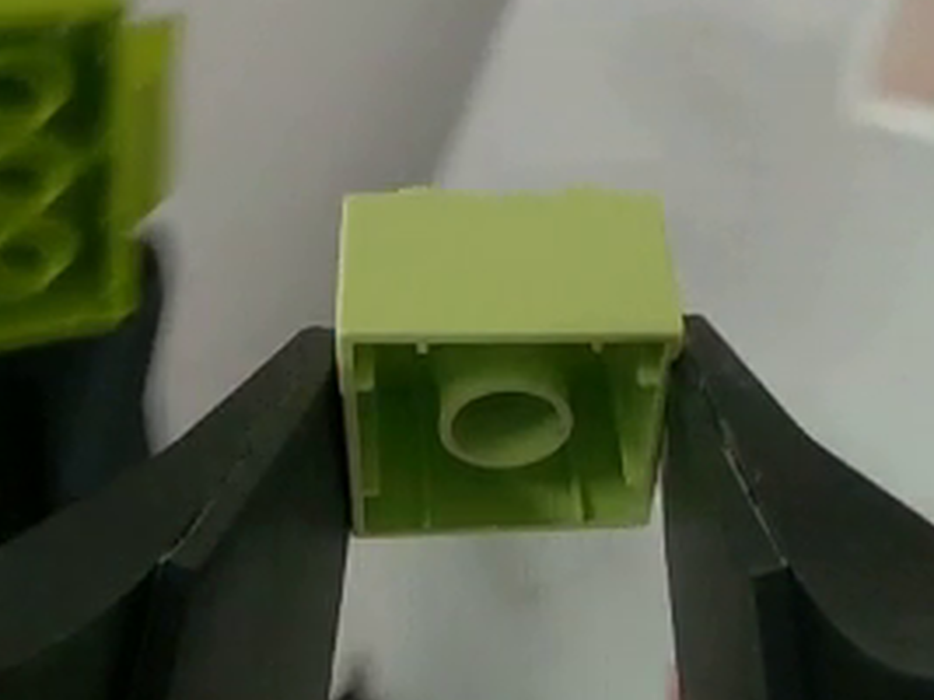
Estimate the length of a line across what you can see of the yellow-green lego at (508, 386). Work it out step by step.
Physical size ≈ 3.4 cm
Edge pixels: (508, 197), (508, 526)
Size in pixels = 526 − 197 = 329 px
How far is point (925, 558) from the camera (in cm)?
8.3
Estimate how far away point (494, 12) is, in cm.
67.4
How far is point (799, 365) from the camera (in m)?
0.379
